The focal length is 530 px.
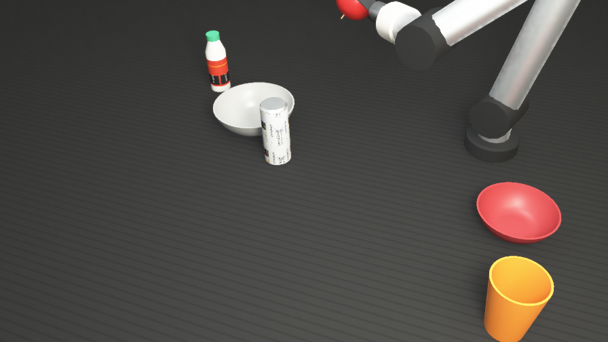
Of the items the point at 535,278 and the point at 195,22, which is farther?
the point at 195,22

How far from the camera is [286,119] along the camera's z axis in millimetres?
1005

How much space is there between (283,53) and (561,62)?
0.705 metres

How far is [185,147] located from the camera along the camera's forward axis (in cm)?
112.5

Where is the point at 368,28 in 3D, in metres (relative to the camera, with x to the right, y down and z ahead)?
(0.182, -0.406, 1.509)

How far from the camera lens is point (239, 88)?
1.204 metres

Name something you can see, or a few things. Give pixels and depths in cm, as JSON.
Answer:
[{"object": "bottle", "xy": [217, 62], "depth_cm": 123.4}, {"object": "bowl", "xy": [518, 212], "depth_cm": 93.9}, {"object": "cup", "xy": [520, 288], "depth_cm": 76.0}]

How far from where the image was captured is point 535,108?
118.2cm

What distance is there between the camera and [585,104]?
1.188m

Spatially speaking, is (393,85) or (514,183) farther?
(393,85)

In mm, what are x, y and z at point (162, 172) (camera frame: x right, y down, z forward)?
(-284, 2, 1068)

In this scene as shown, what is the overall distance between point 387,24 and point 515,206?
39.8 centimetres

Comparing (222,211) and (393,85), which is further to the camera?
(393,85)

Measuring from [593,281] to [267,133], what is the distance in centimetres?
60.7

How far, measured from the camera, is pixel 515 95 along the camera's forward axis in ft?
3.143

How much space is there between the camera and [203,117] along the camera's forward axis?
3.964ft

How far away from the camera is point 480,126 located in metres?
1.022

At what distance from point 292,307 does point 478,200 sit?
1.204 ft
